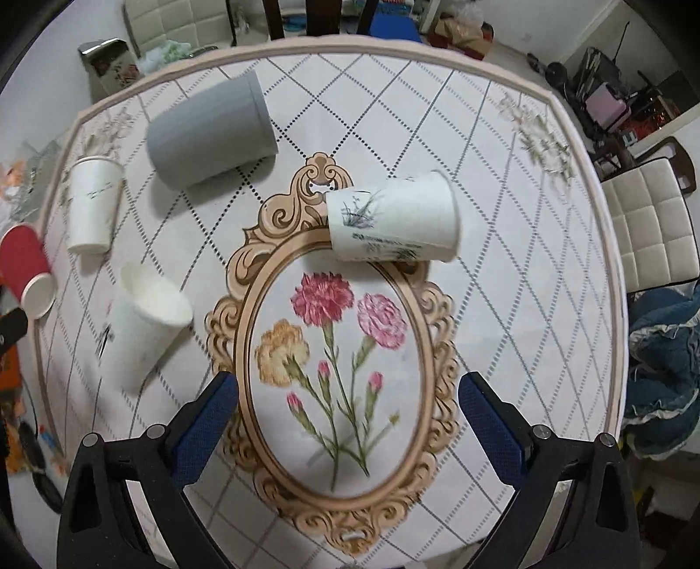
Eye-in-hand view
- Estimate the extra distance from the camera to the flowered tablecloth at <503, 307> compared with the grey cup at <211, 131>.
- 3.3 in
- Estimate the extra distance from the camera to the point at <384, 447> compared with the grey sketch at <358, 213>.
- 1.6 in
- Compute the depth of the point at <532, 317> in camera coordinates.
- 9.5 in
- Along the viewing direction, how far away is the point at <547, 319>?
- 9.6 in
